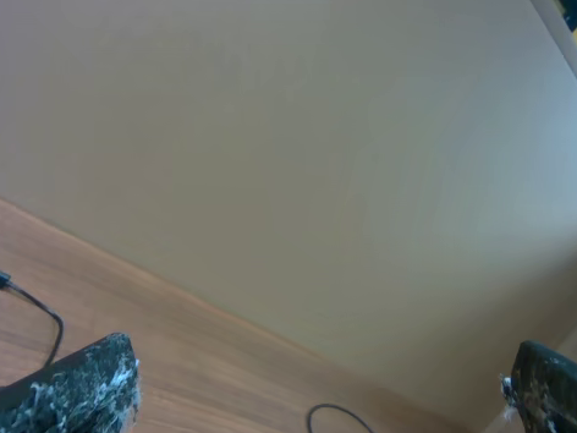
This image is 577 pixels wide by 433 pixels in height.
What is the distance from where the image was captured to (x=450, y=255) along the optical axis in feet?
2.50

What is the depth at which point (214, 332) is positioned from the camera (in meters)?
0.62

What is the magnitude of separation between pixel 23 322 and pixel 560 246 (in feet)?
3.10

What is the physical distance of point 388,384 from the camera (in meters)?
0.85

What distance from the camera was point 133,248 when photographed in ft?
2.08

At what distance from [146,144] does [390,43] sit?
0.40 m

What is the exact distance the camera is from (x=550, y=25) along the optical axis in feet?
2.11

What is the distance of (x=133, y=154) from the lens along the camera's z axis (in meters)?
0.59

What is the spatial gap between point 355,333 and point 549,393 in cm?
73.5

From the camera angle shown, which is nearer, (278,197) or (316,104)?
(316,104)

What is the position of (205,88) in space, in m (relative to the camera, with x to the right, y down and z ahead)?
(-0.115, -0.180, 0.574)

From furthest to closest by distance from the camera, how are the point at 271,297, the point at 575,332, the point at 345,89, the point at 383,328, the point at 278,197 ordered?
the point at 575,332, the point at 383,328, the point at 271,297, the point at 278,197, the point at 345,89

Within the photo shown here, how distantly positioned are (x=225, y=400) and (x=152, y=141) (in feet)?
1.19

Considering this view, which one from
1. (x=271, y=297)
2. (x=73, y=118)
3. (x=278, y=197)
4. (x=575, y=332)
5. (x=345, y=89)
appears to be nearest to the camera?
(x=73, y=118)

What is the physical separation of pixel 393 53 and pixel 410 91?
0.07 meters

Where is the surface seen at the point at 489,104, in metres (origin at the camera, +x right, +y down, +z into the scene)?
(0.355, -0.198, 0.665)

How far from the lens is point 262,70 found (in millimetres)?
579

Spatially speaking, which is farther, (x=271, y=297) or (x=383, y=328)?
(x=383, y=328)

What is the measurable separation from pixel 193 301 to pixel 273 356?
15.9cm

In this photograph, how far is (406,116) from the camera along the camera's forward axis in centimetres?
64.4

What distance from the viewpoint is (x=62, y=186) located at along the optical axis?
0.58 metres

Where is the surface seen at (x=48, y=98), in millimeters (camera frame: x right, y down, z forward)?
(-308, -153, 544)
